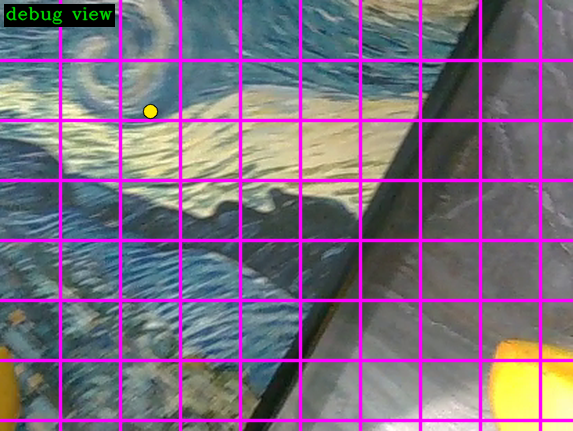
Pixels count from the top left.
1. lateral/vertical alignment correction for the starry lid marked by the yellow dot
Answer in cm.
2.4 left and 2.9 up
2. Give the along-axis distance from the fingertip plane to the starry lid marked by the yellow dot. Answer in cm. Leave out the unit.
5.1
